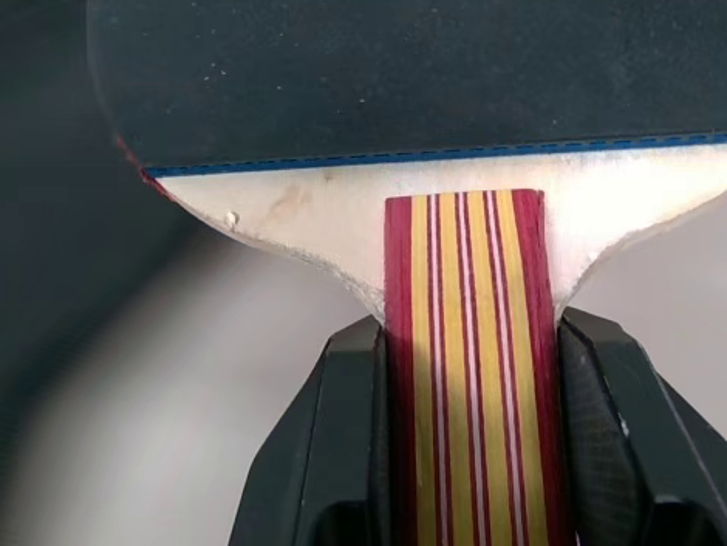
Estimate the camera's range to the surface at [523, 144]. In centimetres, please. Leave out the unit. 9.9
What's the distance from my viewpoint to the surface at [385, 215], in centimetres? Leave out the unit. 9.7
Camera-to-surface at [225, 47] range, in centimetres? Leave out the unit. 10.9
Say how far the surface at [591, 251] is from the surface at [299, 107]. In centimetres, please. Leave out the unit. 5.4
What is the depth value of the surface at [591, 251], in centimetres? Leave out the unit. 9.4
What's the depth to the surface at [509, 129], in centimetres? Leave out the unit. 10.0
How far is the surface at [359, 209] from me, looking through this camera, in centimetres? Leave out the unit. 10.1
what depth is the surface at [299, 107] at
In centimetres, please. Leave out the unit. 10.6
